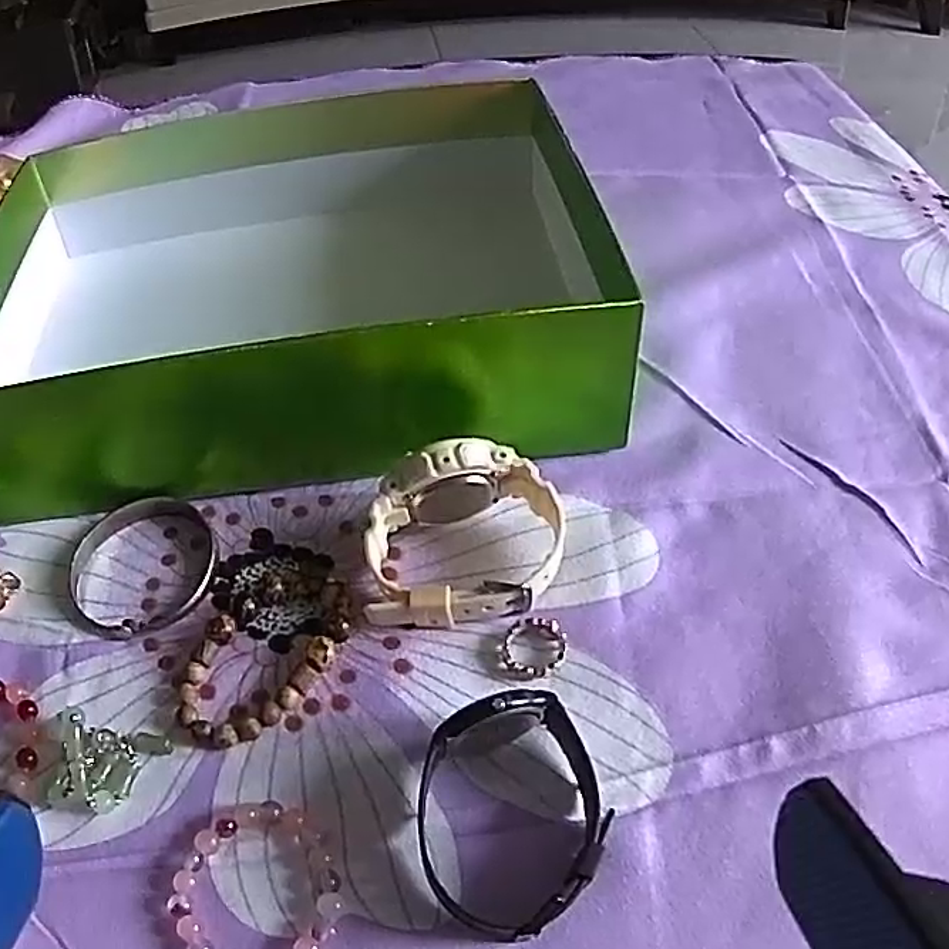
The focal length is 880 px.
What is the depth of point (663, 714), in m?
0.272
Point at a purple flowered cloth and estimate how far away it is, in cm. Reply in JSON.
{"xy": [872, 511], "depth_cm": 31.3}
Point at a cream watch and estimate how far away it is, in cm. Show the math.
Location: (454, 480)
Endpoints: (463, 437), (463, 623)
Size in pixels = 623 - 437 = 186 px
Physical size ≈ 6.2 cm
Distance from the camera = focal length · physical size / size in pixels = 880 · 6.2 / 186 = 29.3 cm
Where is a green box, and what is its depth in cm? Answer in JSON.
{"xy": [327, 286], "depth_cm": 41.8}
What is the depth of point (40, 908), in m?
0.244
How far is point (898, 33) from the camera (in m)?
1.757
